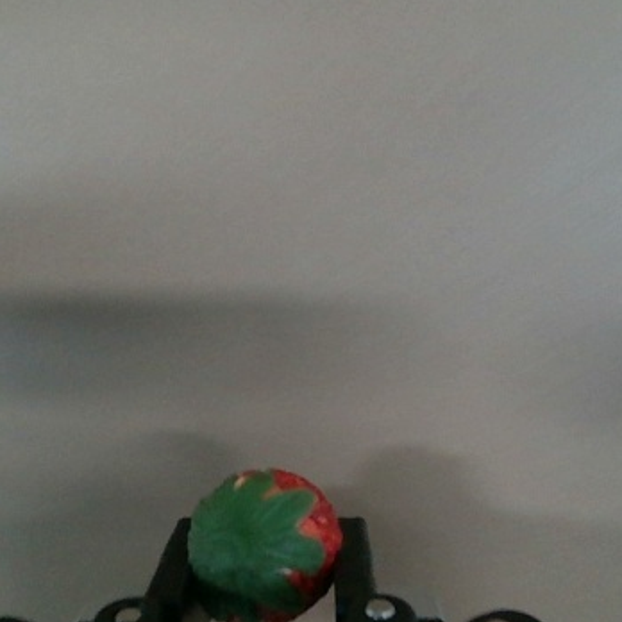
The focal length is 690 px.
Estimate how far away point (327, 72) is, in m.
0.195
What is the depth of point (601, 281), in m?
0.185
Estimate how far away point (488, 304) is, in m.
0.190
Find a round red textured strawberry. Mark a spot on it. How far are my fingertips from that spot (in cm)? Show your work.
Where the fingertips would meet: pixel (271, 554), depth ≈ 16.4 cm
Round red textured strawberry: pixel (267, 531), depth ≈ 13.7 cm
Ahead = object depth − fingertip depth = 13.7 − 16.4 = -2.7 cm
Right of the fingertips ≈ 0.1 cm
Down from the fingertips ≈ -1.4 cm
Straight-line distance = √(ahead² + right² + down²) = √((-2.7)² + 0.1² + (-1.4)²) = 3.0 cm
